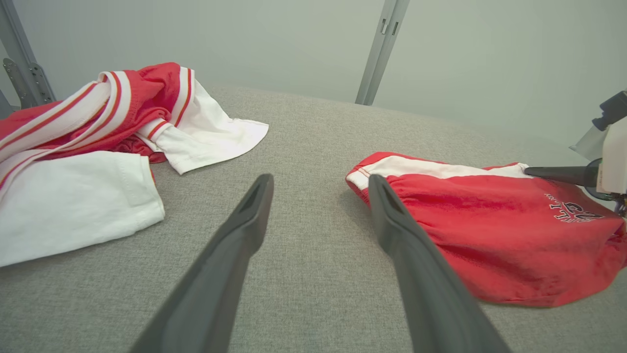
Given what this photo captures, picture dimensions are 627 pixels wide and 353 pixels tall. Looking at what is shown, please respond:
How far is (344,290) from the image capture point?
191 mm

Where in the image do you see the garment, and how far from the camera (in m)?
(490,230), 0.204 m

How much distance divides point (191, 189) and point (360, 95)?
0.687m

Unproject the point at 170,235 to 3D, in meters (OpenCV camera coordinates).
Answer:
(-0.117, 0.055, 0.196)

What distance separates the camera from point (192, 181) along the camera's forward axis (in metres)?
0.240

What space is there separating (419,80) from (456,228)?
72.2cm

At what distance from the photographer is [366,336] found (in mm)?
174

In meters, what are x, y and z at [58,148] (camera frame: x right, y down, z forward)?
(-0.204, -0.016, 0.183)

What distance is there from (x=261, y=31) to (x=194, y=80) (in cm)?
46.6

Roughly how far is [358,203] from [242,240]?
19.6 centimetres

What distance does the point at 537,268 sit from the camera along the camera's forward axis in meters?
0.189

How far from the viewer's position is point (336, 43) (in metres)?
0.696

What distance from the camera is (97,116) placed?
21.5 cm

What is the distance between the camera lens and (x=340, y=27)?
66.9 cm

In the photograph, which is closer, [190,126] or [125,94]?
[125,94]

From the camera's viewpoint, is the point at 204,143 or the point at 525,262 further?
the point at 204,143

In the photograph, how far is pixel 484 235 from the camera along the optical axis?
19.4 centimetres

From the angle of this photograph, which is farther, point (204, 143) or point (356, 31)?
point (356, 31)
